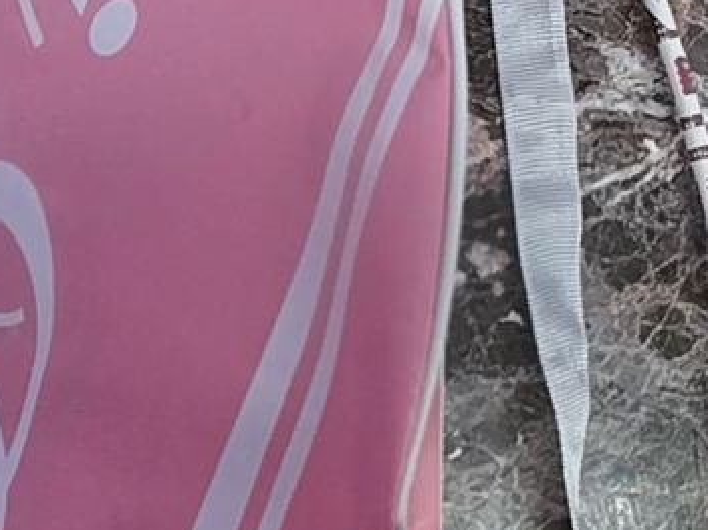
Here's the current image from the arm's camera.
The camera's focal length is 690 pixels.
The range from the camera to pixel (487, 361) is 6.4 inches.
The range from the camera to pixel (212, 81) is 5.2 inches.
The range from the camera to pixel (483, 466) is 6.4 inches.
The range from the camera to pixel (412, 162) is 6.1 inches.
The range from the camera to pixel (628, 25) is 6.9 inches.
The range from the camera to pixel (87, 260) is 4.8 inches.
